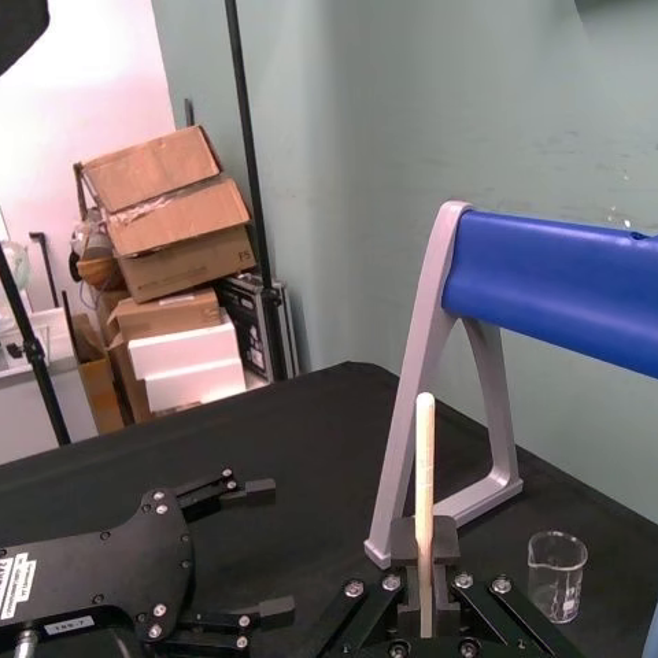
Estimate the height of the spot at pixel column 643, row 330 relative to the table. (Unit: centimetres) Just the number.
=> 22.5
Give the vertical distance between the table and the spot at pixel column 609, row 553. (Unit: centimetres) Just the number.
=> 0.0
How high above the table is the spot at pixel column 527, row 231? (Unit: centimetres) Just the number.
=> 26.4
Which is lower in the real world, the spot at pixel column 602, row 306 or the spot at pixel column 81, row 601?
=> spot at pixel column 81, row 601
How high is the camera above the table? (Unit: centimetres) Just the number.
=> 32.1
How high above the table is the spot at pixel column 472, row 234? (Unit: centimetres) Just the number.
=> 25.6
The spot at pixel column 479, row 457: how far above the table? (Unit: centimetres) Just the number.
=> 0.0
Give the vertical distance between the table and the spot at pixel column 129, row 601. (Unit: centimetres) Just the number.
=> 10.9
